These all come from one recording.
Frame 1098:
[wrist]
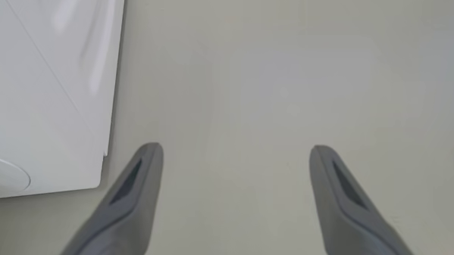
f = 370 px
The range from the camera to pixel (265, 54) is 49 cm.
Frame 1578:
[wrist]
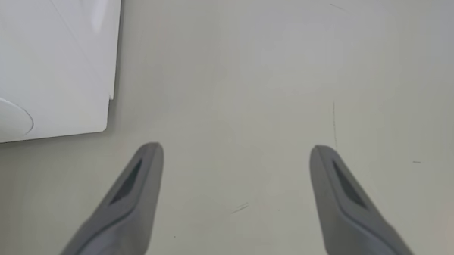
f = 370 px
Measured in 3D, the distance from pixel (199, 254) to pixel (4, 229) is 19 cm.
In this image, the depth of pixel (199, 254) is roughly 33 cm.
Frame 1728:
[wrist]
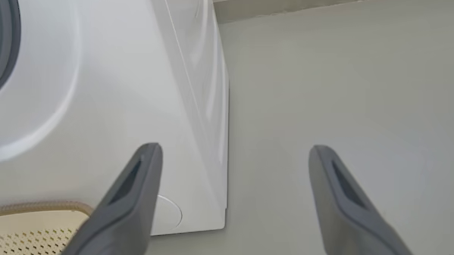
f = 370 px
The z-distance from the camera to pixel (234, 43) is 101 cm.
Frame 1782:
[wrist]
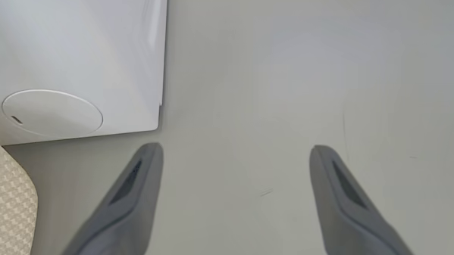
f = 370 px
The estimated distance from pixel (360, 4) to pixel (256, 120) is 25 cm.
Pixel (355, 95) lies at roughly 47 cm from the camera.
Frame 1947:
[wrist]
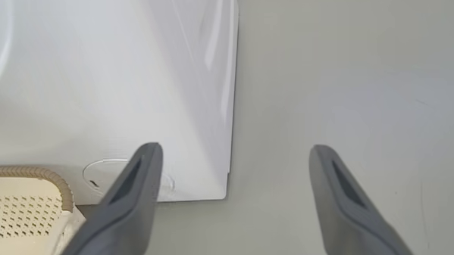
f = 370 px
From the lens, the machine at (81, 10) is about 25 cm away.
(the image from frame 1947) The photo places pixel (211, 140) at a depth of 40 cm.
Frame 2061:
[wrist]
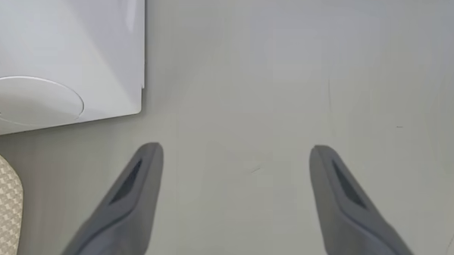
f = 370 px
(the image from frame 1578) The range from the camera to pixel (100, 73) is 36 cm.
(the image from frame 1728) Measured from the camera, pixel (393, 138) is 64 cm away.
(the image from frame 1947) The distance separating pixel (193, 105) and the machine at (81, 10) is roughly 13 cm.
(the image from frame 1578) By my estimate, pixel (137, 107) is 40 cm from the camera.
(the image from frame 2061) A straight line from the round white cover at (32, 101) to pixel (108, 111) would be 8 cm long.
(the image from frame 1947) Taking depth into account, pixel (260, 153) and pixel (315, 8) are 33 cm apart.
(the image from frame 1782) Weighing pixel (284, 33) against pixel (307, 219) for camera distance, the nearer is pixel (307, 219).
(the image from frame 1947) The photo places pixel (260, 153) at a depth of 52 cm.
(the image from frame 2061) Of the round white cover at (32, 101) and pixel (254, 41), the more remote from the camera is pixel (254, 41).
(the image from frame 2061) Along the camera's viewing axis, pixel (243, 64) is 48 cm out.
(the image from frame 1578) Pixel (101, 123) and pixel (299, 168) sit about 19 cm from each other.
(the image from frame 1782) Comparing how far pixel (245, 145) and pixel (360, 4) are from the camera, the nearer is pixel (245, 145).
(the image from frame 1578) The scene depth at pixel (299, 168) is 35 cm.
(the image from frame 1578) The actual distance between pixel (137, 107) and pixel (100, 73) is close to 6 cm.
